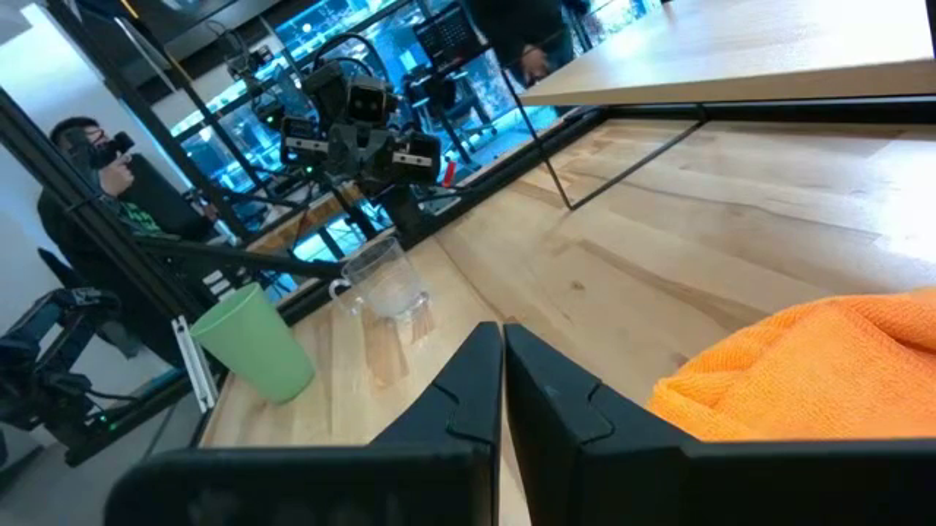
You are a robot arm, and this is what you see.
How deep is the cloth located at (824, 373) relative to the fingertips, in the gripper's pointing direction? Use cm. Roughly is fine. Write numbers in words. Seven centimetres
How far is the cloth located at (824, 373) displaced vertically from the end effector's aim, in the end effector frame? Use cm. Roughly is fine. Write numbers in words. Five centimetres down
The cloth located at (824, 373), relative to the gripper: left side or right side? Right
